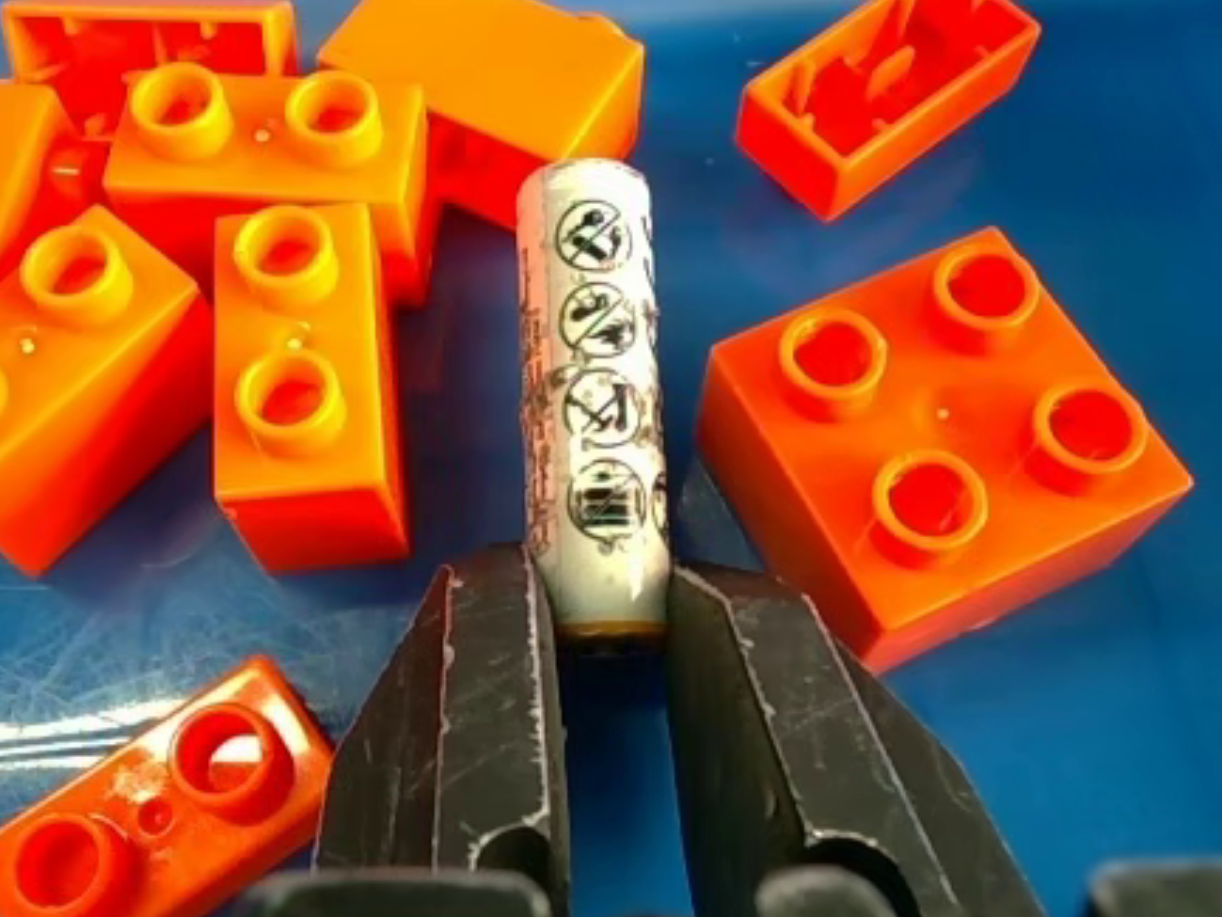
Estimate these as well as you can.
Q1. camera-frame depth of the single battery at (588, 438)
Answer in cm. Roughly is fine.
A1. About 11 centimetres from the camera.

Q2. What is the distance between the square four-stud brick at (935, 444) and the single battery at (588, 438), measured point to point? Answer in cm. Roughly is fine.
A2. Looks like 3 centimetres.

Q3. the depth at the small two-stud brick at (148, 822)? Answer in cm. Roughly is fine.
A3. 9 centimetres from the camera.

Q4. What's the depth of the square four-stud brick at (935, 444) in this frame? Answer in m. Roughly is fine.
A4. Somewhere near 0.09 metres.

